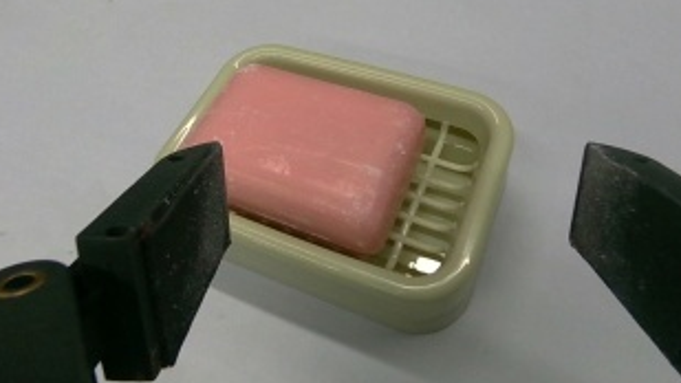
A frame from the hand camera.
The pink soap bar at pixel (320, 139), length end to end? (in cm) Round it.
Answer:
8
How wide should I open the fingers to get around the pink soap bar at pixel (320, 139)? (in cm) Round it.
Answer:
5
